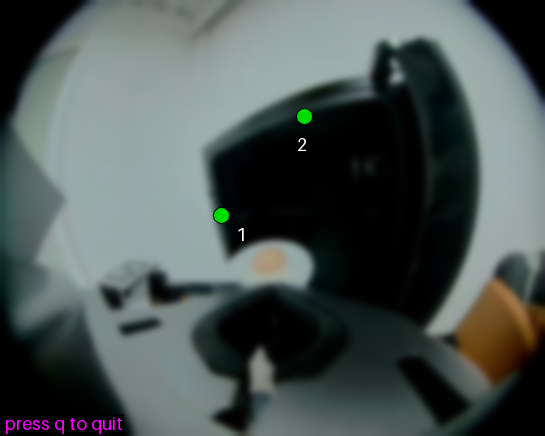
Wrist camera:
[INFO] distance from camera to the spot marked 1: 29.5 centimeters
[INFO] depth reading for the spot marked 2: 14.4 centimeters
